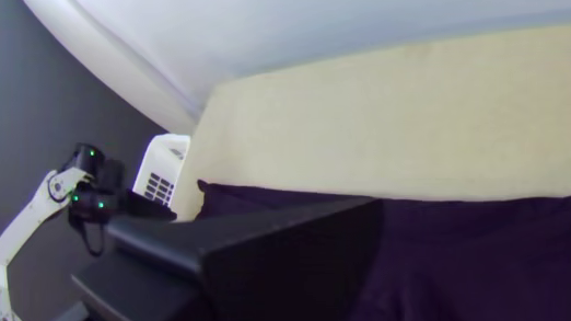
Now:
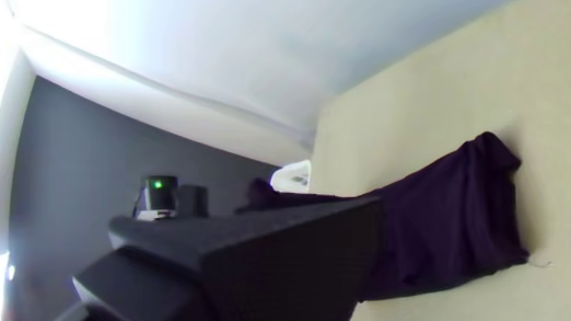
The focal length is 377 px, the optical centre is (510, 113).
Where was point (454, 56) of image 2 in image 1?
[364, 79]
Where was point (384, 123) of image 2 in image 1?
[272, 127]
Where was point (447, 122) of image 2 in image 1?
[338, 151]
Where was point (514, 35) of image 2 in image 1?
[436, 77]
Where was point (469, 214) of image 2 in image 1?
hidden
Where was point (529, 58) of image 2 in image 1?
[446, 109]
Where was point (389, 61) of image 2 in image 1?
[297, 60]
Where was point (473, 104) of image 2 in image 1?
[370, 140]
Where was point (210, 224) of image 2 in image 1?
on the gripper
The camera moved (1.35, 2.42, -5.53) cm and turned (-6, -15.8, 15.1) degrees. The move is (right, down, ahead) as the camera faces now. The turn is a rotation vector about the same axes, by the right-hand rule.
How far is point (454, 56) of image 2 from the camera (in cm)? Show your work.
In image 1: (364, 79)
Lens distortion: too large to triangulate
Depth by eye ≈ 56.3 cm
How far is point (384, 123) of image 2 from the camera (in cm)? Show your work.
In image 1: (272, 127)
Lens distortion: too large to triangulate
Depth by eye ≈ 64.2 cm
